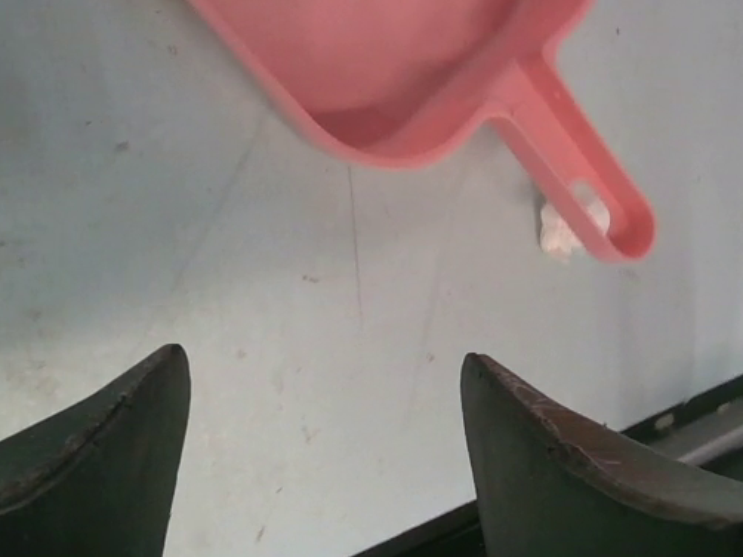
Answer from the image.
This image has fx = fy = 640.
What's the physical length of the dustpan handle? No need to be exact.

8 centimetres

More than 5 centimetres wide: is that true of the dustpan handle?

no

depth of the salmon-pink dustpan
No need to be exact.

22 centimetres

